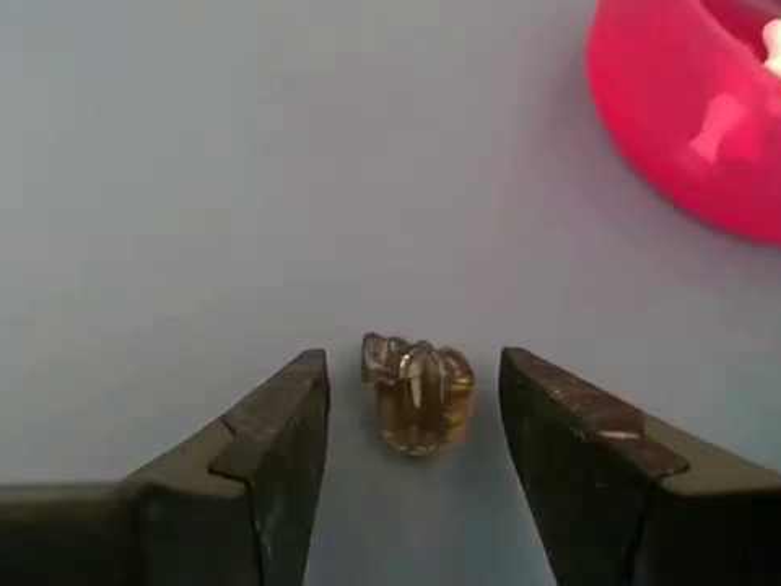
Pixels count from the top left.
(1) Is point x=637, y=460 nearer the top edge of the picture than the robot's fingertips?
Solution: No
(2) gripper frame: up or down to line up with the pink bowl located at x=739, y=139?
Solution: Up
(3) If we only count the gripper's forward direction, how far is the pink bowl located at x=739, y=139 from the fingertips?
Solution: Around 18 mm
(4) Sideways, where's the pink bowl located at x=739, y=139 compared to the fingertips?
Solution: Right: 69 mm
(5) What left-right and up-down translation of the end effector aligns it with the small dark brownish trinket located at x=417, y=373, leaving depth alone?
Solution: Right: 0 mm, up: 7 mm
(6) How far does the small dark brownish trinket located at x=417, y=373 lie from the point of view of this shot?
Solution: Around 98 mm
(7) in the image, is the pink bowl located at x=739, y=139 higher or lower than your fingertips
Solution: Higher
